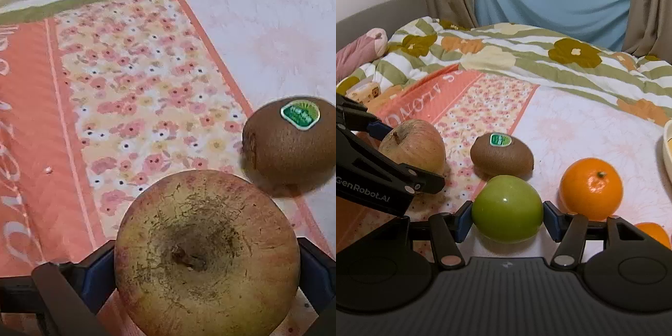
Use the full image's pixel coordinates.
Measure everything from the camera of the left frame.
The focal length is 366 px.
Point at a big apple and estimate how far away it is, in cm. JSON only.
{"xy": [208, 260], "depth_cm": 11.5}
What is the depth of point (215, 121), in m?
0.22
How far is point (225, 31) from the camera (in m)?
0.27
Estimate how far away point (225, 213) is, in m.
0.12
